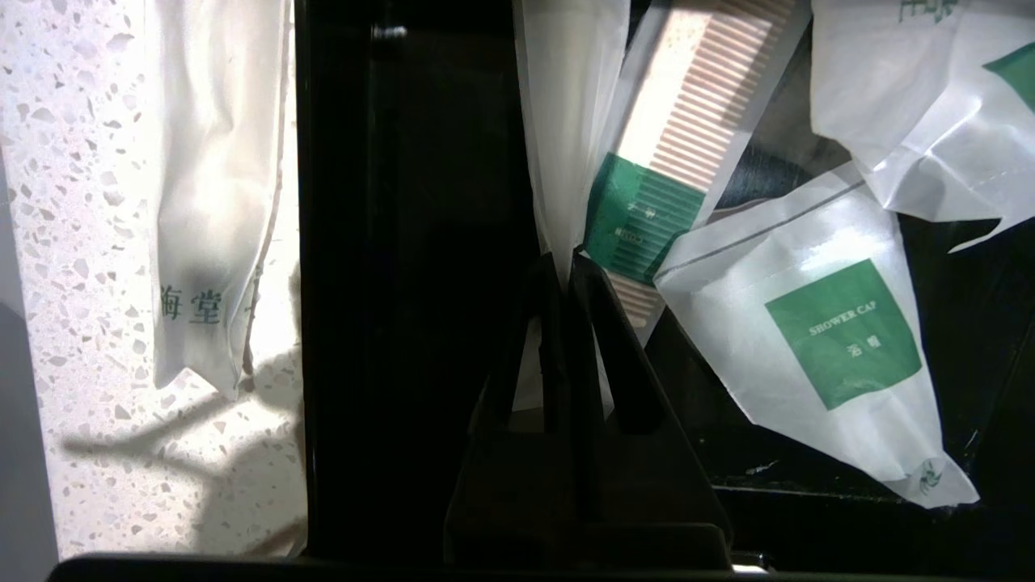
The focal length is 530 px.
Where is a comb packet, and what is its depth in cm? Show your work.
Pixel: (687, 137)
Edge pixels: (609, 114), (730, 175)
Size in pixels = sqrt((730 - 609)**2 + (175 - 114)**2) = 136 px
Real size ~ 3.6 cm
Depth = focal length * real size / size in pixels = 530 * 3.6 / 136 = 14.0 cm
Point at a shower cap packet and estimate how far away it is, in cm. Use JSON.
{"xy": [833, 339], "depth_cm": 12.1}
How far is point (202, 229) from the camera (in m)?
0.144
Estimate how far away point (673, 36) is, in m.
0.129
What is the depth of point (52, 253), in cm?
16.1
